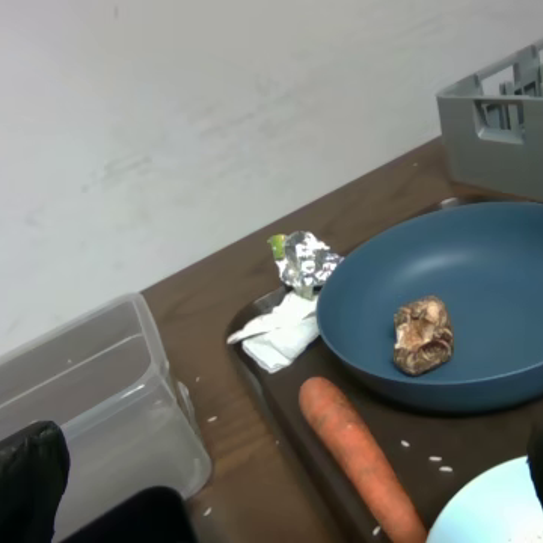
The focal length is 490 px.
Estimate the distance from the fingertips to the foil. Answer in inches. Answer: approximately 14.7 in
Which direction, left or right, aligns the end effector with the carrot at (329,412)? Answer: right
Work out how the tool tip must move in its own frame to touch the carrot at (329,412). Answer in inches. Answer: 0.7 in to the right, 5.3 in down and 6.2 in forward
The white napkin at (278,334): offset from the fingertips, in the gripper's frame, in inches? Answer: 0.7 in to the left, 6.0 in down and 10.7 in forward
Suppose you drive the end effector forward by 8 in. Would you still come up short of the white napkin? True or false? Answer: true
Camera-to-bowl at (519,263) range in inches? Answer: approximately 15.0 in
